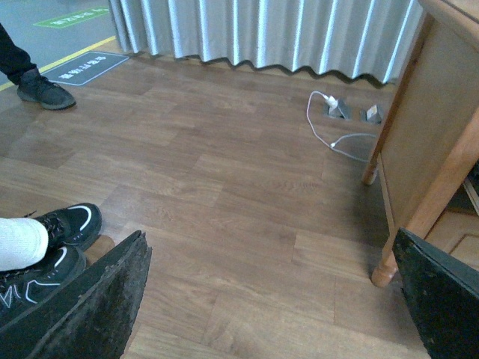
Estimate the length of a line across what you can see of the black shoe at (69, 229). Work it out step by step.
True size ~ 12.2 cm
Edge pixels: (48, 235), (101, 221)
Size in the image = sqrt((101 - 48)**2 + (235 - 221)**2) = 55 px
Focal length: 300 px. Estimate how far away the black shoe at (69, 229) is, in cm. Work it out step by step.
Depth = focal length * true size / size in the image = 300 * 12.2 / 55 = 66.5 cm
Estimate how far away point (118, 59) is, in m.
1.774
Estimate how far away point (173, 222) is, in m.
0.806
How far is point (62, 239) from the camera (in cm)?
66.3
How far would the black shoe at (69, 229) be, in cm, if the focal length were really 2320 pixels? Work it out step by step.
Depth = focal length * true size / size in the image = 2320 * 12.2 / 55 = 514.6 cm
